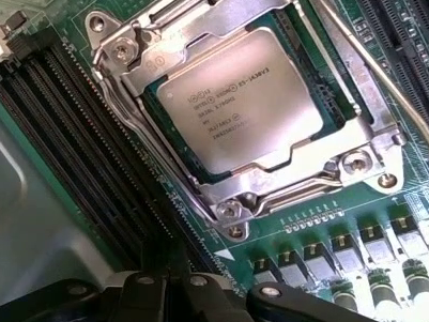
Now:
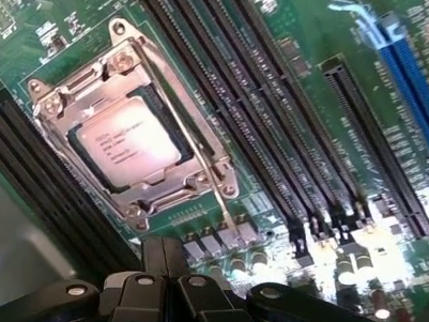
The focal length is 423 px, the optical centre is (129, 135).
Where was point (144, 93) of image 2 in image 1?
[275, 24]
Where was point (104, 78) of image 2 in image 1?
[210, 1]
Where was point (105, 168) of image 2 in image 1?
[197, 144]
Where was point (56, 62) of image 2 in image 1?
out of view
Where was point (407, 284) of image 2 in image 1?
out of view
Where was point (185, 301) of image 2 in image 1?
on the gripper
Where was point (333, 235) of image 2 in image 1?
out of view
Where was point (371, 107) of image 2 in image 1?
out of view
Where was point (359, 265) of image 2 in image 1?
out of view
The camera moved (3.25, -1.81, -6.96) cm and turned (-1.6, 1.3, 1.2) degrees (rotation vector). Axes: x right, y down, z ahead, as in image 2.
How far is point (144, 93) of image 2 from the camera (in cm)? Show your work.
Match in image 1: (275, 24)
Lens distortion: small
With the camera's turn undone = (275, 24) rotated by (1.6, -1.3, -1.2) degrees = (263, 9)
Disparity in x = 263 − 144 = 119 px
Pixels from centre = 263 − 129 = 134 px
Depth = (focal length × move right − pixels from centre × move ahead) ÷ disparity = (423 × 3.25 − 134 × (-6.96)) ÷ 119 = (1374.75 − (-932.64)) ÷ 119 = 2307.39 ÷ 119 = 19.4 cm
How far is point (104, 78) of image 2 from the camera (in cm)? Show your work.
Match in image 1: (210, 1)
Lens distortion: small
With the camera's turn undone = (210, 1) rotated by (1.6, -1.3, -1.2) degrees = (198, -13)
Disparity in x = 198 − 104 = 94 px
Pixels from centre = 198 − 129 = 69 px
Depth = (focal length × move right − pixels from centre × move ahead) ÷ disparity = (423 × 3.25 − 69 × (-6.96)) ÷ 94 = (1374.75 − (-480.24)) ÷ 94 = 1854.99 ÷ 94 = 19.7 cm
